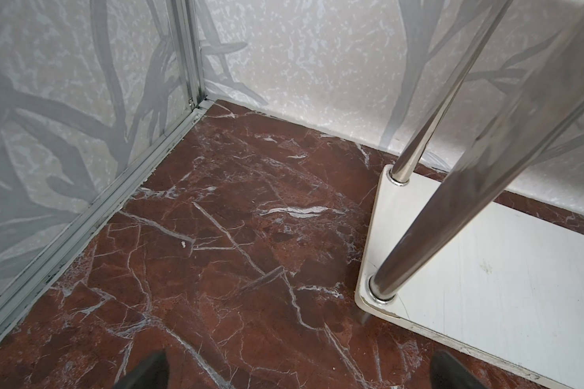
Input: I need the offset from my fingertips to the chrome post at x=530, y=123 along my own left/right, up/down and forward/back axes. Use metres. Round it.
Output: right 0.10 / up 0.07 / forward 0.05
